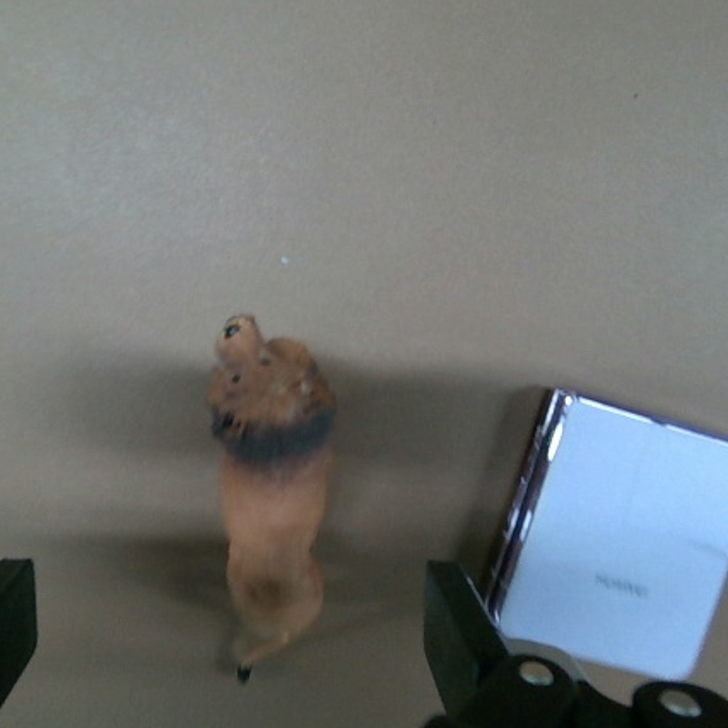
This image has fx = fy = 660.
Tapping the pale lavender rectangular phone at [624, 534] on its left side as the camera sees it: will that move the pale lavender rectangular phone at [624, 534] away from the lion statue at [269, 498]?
yes
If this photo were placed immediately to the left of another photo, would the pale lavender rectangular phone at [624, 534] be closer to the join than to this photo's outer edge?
yes
